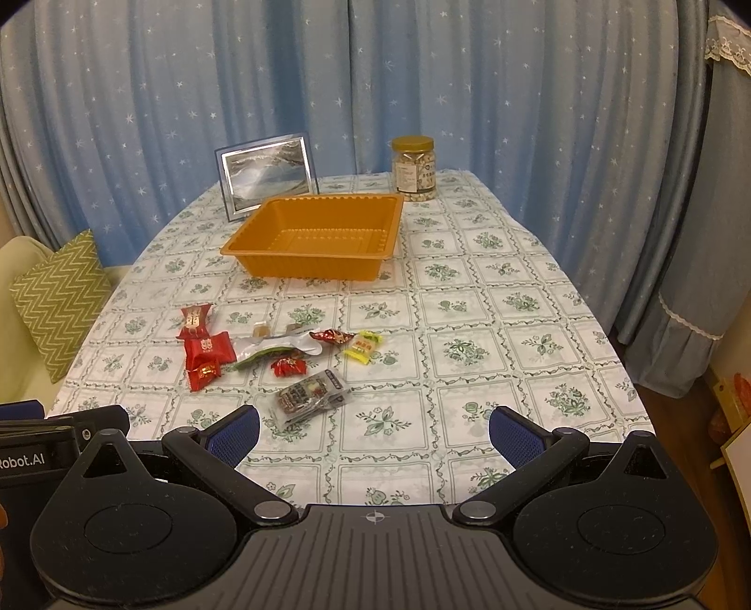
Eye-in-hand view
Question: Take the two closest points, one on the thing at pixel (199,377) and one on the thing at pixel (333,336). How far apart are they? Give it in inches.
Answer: 5 inches

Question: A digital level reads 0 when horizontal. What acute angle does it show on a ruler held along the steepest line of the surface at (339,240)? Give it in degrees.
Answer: 2°

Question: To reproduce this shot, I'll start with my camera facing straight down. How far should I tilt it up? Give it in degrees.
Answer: 51°

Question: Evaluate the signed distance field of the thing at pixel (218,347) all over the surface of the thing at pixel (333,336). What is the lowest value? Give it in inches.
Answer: 4 inches

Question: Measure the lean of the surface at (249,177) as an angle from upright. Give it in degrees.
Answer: 19°

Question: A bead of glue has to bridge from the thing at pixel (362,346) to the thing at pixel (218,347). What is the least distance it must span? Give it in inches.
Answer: 5 inches

